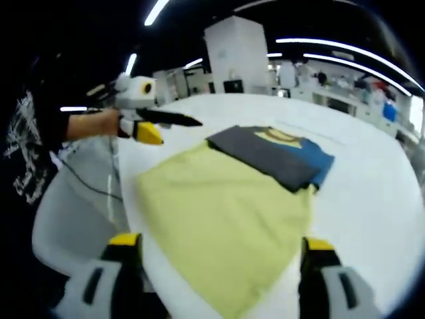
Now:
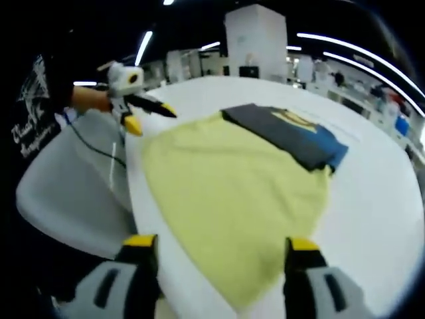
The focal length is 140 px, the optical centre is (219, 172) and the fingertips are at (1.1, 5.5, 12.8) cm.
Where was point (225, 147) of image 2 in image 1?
[211, 179]
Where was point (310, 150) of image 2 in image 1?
[294, 170]
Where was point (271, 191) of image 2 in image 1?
[256, 220]
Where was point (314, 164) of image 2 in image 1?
[298, 185]
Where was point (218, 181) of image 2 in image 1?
[207, 215]
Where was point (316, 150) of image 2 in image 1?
[300, 169]
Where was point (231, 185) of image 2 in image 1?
[219, 217]
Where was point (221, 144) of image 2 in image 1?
[208, 176]
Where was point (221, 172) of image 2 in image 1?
[209, 206]
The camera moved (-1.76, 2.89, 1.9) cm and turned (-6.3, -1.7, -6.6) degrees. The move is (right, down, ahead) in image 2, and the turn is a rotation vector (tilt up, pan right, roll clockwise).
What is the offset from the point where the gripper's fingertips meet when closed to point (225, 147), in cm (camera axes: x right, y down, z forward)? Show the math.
In image 1: (211, 179)
Lens distortion: small
With the camera's turn undone = (211, 179) rotated by (6.3, 1.7, 6.6) degrees = (215, 163)
Shift in y = 163 − 147 = 16 px
Pixels from centre = 163 − 172 = -9 px
Depth = (focal length × move down − pixels from centre × move ahead) / shift = (140 × 2.89 − (-9) × 1.9) / 16 = (404.6 − (-17.1)) / 16 = 421.7 / 16 = 26.4 cm
Right of the camera ≈ 1.2 cm
Down from the camera ≈ -4.9 cm
Offset = (right, down, depth) − fingertips = (1.2, -4.9, 26.4) − (1.1, 5.5, 12.8) = (0.1, -10.4, 13.6) cm
Between the fingers? no
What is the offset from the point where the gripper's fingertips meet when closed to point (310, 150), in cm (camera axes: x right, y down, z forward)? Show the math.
In image 1: (294, 170)
Lens distortion: too large to triangulate
Depth by eye ≈ 22.8 cm
Right of the camera ≈ 17.8 cm
Down from the camera ≈ -4.4 cm
Offset = (right, down, depth) − fingertips = (17.8, -4.4, 22.8) − (1.1, 5.5, 12.8) = (16.7, -9.9, 10.0) cm
Between the fingers? no
